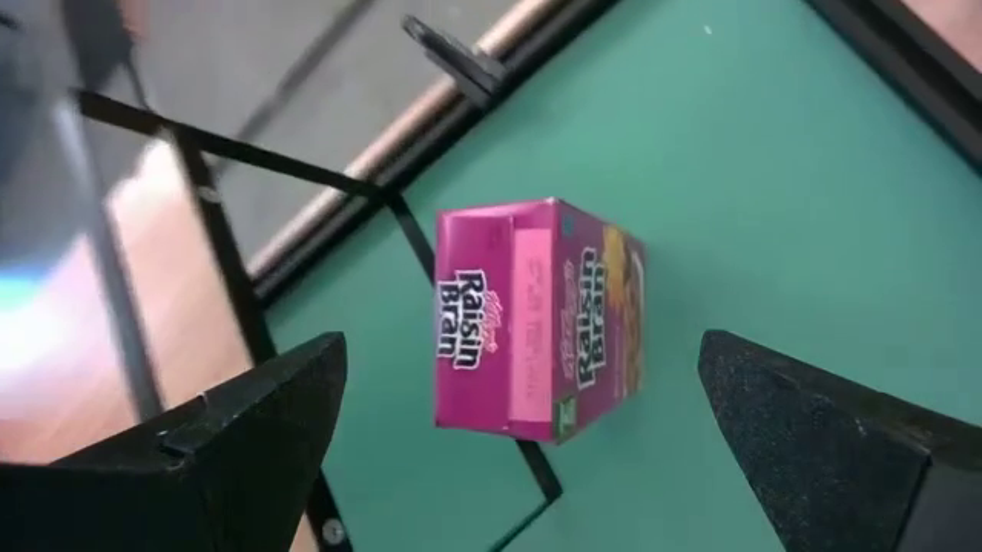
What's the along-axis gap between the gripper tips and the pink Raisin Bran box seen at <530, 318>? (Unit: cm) 3.3
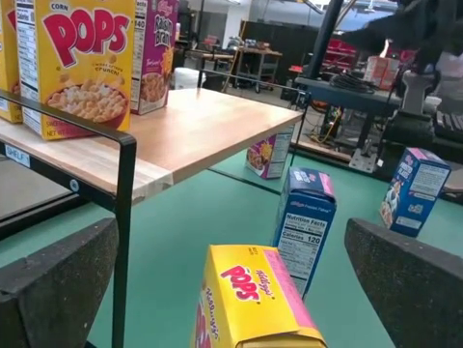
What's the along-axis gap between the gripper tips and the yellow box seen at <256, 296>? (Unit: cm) 2.5
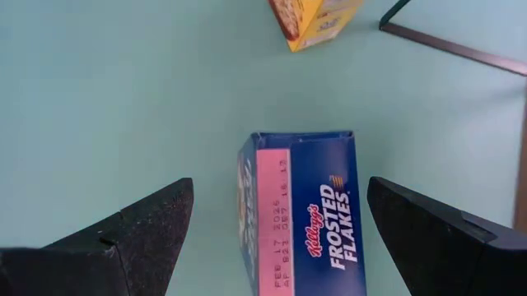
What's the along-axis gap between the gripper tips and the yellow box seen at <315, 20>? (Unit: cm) 11.5
